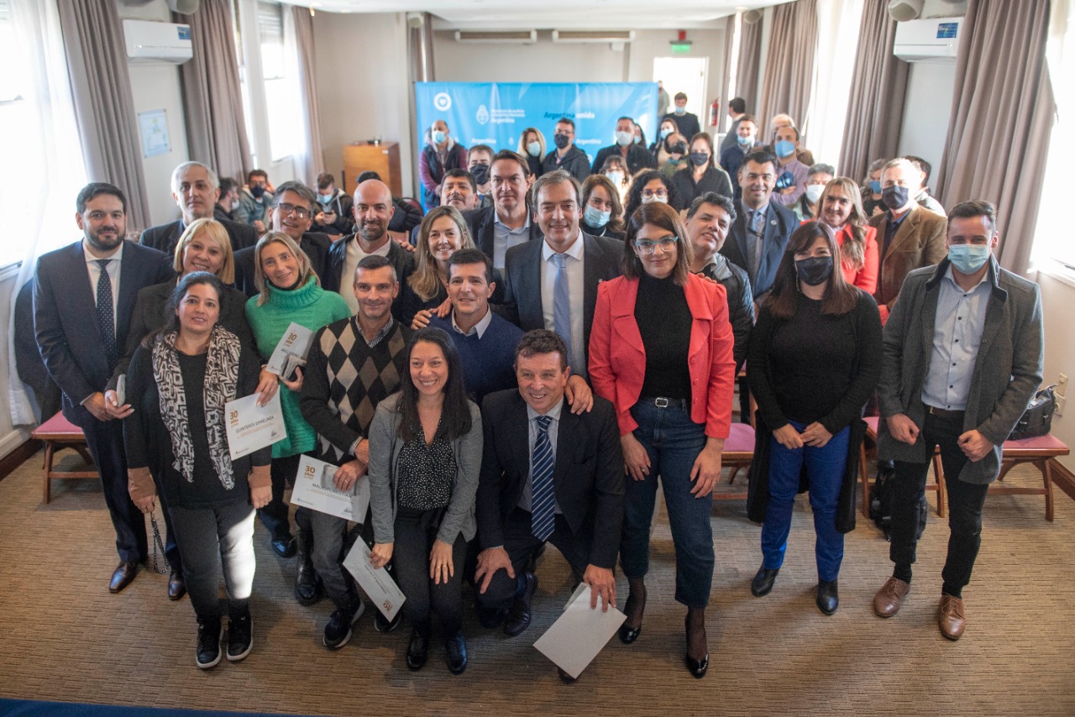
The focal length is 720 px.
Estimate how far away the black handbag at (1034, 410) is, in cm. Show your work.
Edges: (1055, 385), (1024, 438)
Physical size ≈ 29.6 cm
Size in the image = √((1055 − 1024)² + (438 − 385)²) = 61 px
Depth = focal length × physical size ÷ size in the image = 720 × 29.6 ÷ 61 = 349.4 cm
